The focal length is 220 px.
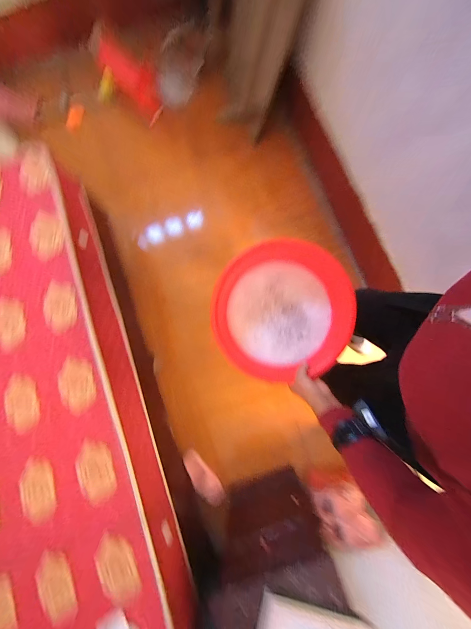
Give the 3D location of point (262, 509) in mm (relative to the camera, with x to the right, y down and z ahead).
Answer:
(121, 884, 997)

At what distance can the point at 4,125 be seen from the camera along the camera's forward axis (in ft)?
4.71

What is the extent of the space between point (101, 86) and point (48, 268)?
1.37 m

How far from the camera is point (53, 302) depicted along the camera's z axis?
81.2cm

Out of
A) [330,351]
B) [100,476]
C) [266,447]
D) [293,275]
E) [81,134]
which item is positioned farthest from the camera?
[81,134]

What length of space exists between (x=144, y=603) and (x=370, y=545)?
0.90 meters

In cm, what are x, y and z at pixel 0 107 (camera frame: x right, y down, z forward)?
(-149.2, -131.2, 139.6)

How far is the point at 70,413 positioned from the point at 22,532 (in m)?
0.40

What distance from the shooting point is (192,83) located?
1.44m

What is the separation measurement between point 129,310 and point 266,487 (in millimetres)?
1262

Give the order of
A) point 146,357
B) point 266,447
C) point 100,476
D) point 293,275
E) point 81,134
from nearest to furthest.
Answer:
point 293,275 → point 100,476 → point 266,447 → point 146,357 → point 81,134

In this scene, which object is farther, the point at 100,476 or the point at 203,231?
the point at 203,231

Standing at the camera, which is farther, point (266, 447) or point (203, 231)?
point (203, 231)

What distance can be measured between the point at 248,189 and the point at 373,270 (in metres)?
0.93

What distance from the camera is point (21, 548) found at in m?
0.71

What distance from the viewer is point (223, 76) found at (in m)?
1.44

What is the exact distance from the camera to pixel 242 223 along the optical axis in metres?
1.48

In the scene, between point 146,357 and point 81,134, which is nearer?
point 146,357

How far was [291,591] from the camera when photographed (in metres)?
0.65

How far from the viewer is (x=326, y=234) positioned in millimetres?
1350

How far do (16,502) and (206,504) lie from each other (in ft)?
2.32

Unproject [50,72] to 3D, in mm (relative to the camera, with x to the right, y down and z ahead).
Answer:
(-1100, -1435, 1304)

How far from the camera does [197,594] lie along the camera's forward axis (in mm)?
742
